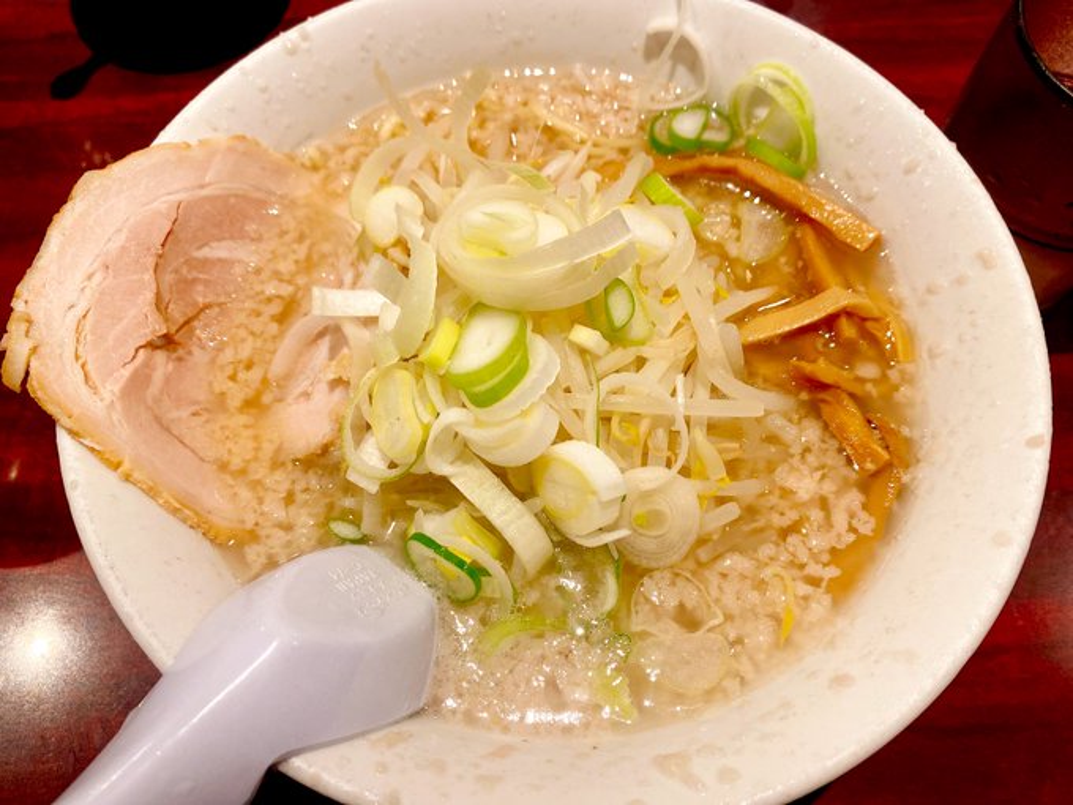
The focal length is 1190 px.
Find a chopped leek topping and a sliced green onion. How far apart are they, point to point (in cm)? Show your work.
Chopped leek topping: at (578, 486), depth ≈ 24.7 cm
Sliced green onion: at (502, 512), depth ≈ 25.2 cm
Offset across the image ≈ 1.7 cm
Depth offset = 25.2 - 24.7 = 0.5 cm
Total distance = √(offset across the image² + depth offset²) = √(1.7² + 0.5²) = 1.8 cm
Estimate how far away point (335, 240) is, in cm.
29.3
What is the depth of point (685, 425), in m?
0.263
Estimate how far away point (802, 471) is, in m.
0.270
